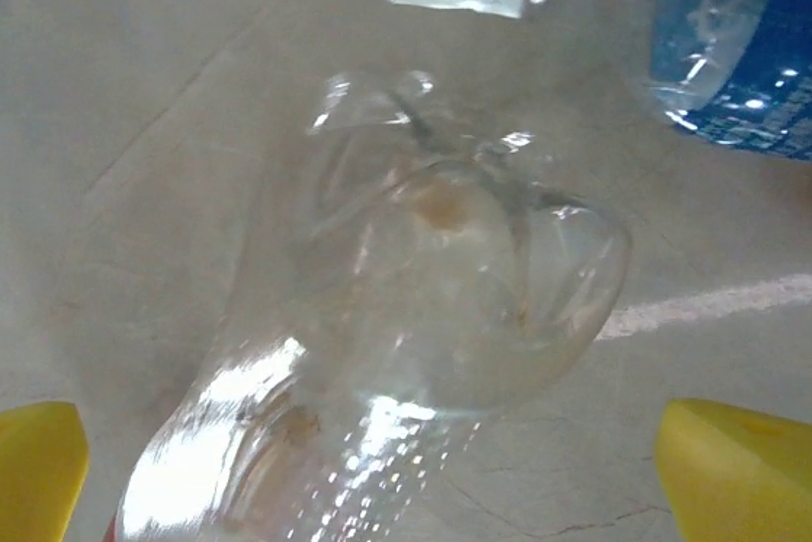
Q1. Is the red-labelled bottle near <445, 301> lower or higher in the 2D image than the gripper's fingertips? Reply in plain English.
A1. In the 2D image, the red-labelled bottle near <445, 301> appears higher than the gripper's fingertips.

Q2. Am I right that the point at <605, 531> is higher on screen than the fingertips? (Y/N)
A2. N.

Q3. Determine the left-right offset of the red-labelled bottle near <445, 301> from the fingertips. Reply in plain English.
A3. Close to 0.7 inches to the right.

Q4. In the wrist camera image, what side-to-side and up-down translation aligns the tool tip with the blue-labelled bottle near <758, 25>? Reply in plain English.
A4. Move the gripper 1.5 inches to the right and 2.6 inches up.

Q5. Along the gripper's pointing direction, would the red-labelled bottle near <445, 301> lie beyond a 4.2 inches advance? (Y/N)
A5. N

